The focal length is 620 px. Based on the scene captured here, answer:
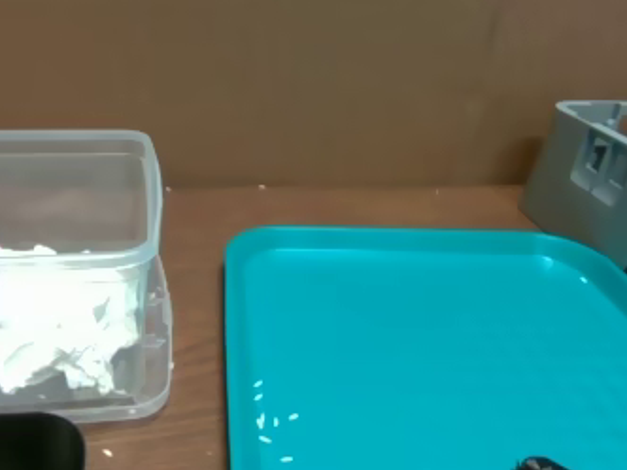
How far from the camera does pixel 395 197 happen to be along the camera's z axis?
2.086 feet

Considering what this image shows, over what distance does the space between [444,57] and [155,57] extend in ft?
0.900

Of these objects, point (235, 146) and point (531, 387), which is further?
point (235, 146)

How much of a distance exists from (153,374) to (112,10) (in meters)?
0.353

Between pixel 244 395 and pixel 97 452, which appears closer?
pixel 97 452

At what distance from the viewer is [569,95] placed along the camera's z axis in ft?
2.174

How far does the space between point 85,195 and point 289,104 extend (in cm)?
24.1

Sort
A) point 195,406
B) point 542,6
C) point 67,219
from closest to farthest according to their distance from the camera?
point 195,406 < point 67,219 < point 542,6

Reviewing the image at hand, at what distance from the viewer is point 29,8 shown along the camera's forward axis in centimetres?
51.8

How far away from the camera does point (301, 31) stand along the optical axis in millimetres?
578

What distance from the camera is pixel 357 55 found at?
0.600m

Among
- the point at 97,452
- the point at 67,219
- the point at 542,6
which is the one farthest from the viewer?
the point at 542,6

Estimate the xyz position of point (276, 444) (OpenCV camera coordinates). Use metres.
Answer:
(-0.020, 0.109, 0.315)

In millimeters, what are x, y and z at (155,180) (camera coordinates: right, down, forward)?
(-99, -35, 377)

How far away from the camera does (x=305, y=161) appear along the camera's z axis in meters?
0.640

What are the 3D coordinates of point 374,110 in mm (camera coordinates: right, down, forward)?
(57, -123, 629)

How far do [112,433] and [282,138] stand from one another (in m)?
0.381

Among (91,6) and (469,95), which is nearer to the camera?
(91,6)

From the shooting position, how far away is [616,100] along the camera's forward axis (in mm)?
633

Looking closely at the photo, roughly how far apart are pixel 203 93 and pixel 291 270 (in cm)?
21.3

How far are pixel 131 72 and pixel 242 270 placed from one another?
0.236 meters

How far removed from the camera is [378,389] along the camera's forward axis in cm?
36.6

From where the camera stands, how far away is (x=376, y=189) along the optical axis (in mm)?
652
